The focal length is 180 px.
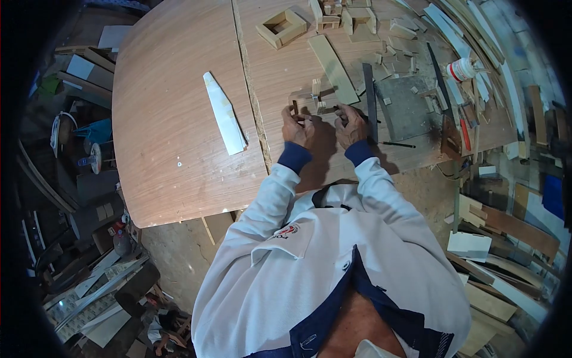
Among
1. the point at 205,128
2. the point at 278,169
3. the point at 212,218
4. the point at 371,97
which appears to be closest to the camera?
the point at 278,169

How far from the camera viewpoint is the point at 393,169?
511 millimetres

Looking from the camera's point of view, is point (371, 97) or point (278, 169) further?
point (371, 97)

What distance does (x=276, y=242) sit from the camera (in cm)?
25.1

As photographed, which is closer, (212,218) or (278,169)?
(278,169)

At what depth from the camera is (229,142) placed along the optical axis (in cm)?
51.6

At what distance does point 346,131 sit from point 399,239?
0.277m

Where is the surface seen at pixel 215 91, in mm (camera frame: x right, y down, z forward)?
(-255, -297, 486)

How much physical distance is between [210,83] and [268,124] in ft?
0.814

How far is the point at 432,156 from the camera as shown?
1.610 ft

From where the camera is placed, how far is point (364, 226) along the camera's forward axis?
0.262 meters

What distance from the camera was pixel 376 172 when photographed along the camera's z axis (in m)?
0.384

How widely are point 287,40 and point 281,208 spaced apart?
19.66 inches

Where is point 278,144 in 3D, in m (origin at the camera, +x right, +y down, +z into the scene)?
(-0.051, -0.119, 0.523)

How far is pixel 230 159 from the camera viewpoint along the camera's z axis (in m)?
0.541

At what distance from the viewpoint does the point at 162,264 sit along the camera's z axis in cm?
157.6

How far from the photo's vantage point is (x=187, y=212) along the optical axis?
1.928 feet

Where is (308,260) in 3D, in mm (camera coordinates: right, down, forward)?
(16, 95, 218)

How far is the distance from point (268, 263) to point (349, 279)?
11.2cm

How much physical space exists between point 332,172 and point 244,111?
0.321 metres

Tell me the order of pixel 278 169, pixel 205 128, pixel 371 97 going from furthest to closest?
pixel 205 128, pixel 371 97, pixel 278 169

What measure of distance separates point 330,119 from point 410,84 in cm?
28.7
